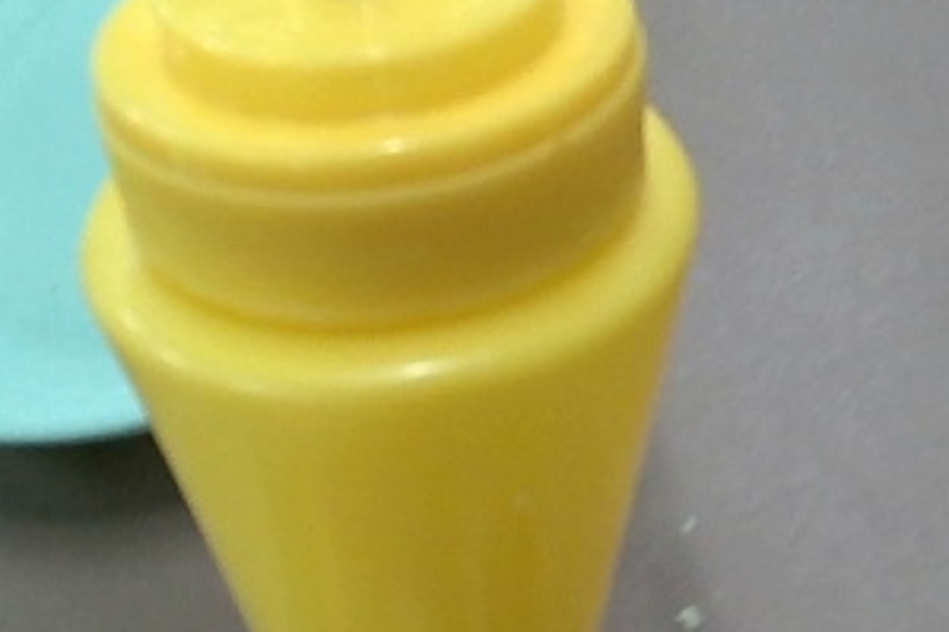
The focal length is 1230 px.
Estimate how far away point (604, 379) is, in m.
0.078
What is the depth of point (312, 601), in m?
0.084
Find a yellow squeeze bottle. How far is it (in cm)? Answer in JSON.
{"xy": [391, 227], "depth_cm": 6.9}
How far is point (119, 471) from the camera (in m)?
0.261
